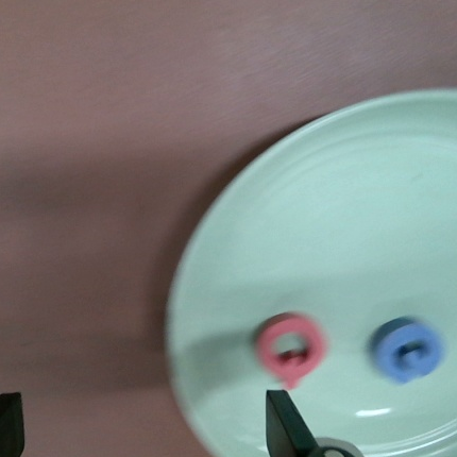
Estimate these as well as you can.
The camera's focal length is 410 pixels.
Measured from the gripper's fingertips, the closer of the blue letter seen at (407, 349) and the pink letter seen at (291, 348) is the pink letter.
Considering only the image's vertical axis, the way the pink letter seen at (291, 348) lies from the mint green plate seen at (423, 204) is down.
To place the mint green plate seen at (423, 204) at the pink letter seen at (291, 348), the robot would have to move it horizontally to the left in the image.
